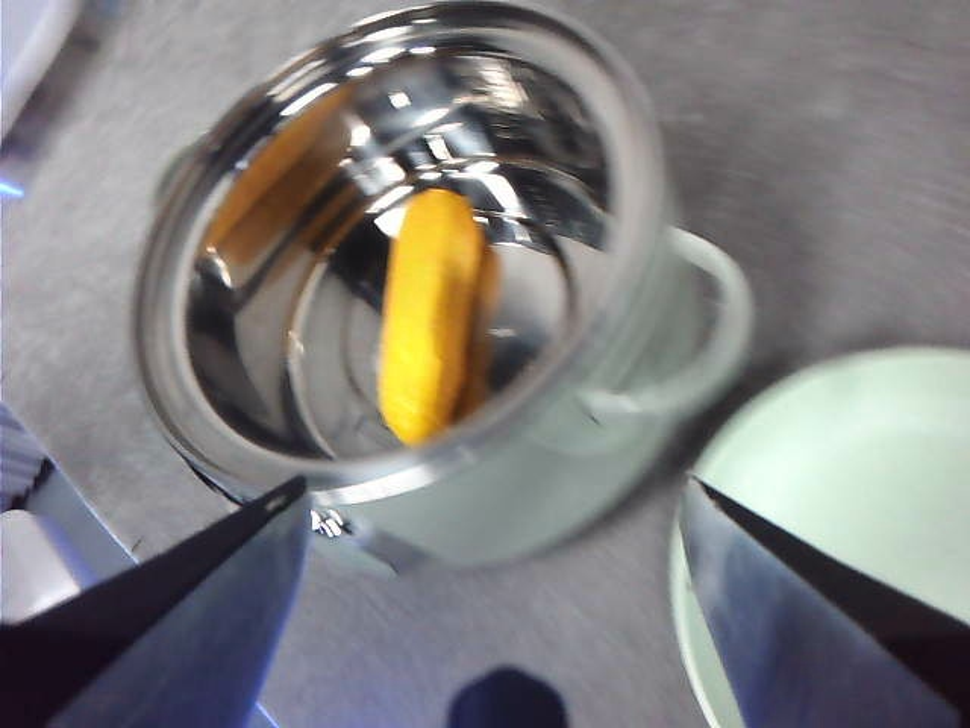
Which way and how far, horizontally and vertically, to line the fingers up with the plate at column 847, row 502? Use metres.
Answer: 0.152 m right / 0.092 m down.
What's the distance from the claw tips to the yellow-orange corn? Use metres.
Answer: 0.192 m.
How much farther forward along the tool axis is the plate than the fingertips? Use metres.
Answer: 0.139 m.
